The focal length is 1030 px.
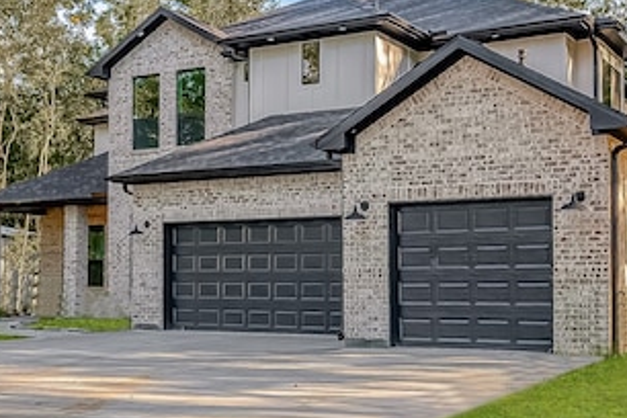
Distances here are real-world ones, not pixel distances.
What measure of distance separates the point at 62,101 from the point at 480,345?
32.8 meters

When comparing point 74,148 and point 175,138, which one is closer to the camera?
point 175,138

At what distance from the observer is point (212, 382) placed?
1203 cm

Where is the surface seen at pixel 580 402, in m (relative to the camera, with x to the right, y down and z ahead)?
(2.57, 1.85, 10.06)

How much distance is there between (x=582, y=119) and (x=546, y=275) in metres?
2.33

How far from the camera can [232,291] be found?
1967 cm

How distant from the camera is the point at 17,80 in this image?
43167 mm

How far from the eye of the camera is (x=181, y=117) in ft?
76.5

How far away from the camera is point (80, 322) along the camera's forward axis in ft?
71.6

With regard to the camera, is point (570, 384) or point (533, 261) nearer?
point (570, 384)

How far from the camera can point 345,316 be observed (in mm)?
16768

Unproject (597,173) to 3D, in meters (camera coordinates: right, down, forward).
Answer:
(4.01, -0.51, 14.55)

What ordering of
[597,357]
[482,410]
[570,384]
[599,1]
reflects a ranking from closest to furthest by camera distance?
[482,410]
[570,384]
[597,357]
[599,1]

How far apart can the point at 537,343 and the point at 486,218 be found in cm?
198

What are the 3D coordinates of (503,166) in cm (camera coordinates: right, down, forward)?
(281, -63, 1526)

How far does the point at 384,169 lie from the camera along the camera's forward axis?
53.6 ft

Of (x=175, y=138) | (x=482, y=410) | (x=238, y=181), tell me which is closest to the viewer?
(x=482, y=410)

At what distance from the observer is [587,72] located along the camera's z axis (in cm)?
2179

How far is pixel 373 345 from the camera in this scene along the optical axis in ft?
53.8

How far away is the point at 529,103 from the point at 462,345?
12.5 feet

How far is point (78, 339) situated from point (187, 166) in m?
3.76

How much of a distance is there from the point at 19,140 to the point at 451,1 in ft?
84.9

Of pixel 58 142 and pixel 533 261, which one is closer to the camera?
pixel 533 261
